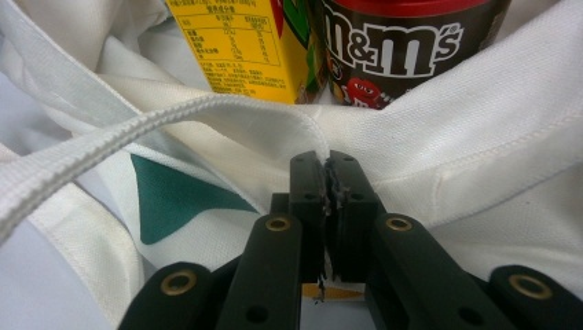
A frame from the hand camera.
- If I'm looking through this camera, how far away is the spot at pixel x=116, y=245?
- about 12.5 cm
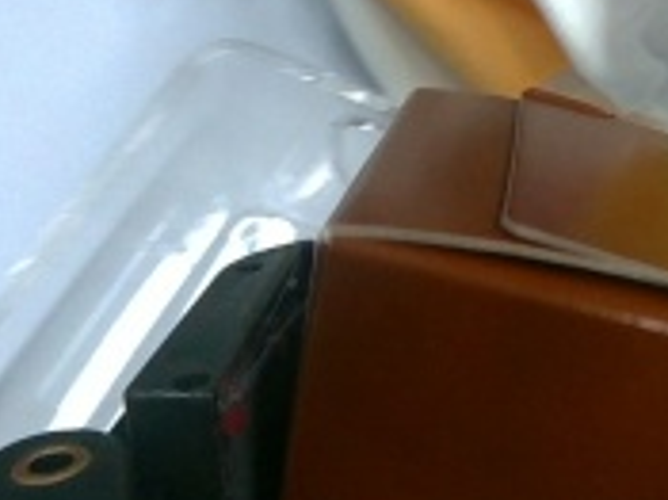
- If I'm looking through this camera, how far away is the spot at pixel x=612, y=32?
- about 20.1 cm
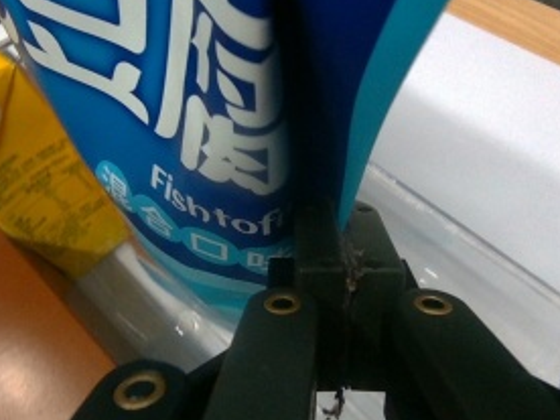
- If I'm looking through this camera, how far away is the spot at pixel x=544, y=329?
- about 19.0 cm
